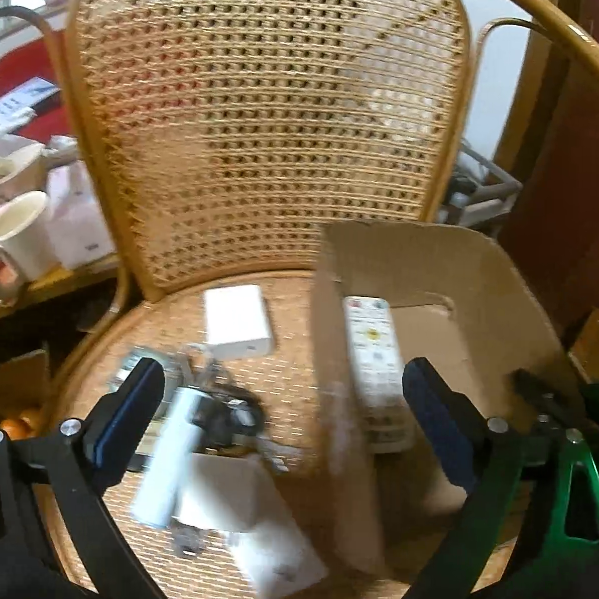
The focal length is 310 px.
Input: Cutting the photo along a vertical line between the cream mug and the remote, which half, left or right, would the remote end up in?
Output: right
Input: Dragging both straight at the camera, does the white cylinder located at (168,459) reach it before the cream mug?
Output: yes
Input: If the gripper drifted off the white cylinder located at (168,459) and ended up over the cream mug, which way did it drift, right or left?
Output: left
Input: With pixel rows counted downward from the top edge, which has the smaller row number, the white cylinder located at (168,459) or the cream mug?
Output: the cream mug
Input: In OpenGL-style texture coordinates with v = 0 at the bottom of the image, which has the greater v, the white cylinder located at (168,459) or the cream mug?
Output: the cream mug
